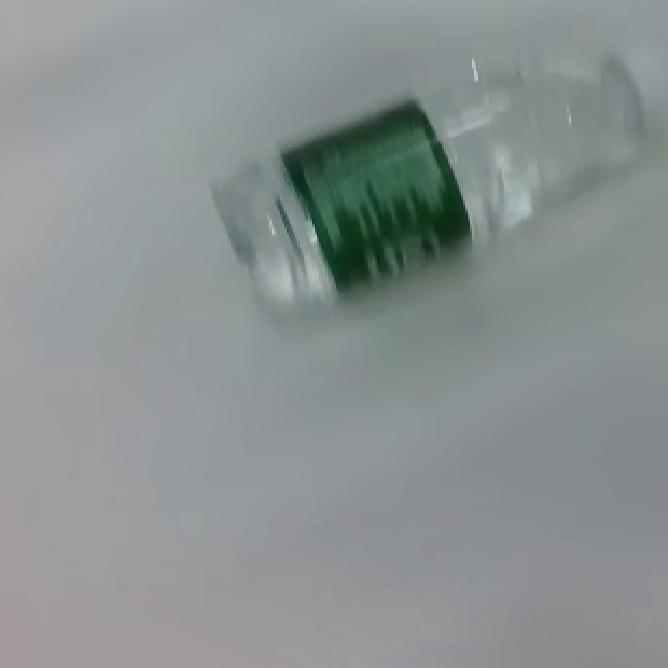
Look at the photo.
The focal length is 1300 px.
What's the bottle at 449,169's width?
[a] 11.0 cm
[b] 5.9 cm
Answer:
b
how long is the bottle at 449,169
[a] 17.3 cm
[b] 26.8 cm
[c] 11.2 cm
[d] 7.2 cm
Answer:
a
